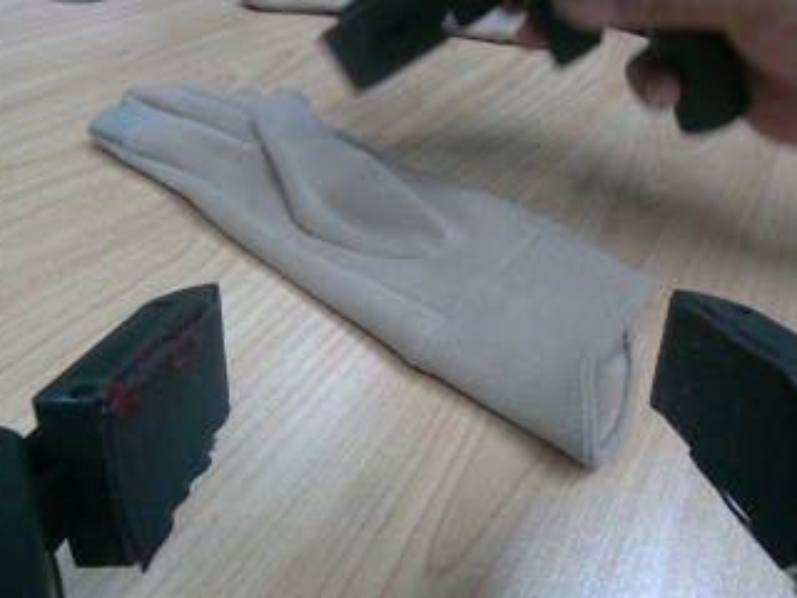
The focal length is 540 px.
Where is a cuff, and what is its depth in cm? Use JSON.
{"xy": [596, 384], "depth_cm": 15.3}
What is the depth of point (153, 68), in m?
0.295
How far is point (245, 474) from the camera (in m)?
0.137
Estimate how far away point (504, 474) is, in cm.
14.4
